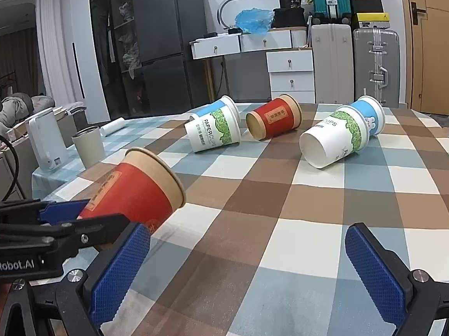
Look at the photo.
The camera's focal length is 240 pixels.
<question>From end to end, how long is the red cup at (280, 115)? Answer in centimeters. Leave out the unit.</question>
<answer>10.2</answer>
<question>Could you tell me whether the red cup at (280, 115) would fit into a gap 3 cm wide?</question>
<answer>No</answer>
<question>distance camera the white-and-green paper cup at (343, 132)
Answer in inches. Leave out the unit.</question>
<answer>11.6</answer>
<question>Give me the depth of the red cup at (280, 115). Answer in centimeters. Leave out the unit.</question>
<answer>41.2</answer>
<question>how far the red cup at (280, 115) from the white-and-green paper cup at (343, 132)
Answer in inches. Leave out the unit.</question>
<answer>5.6</answer>
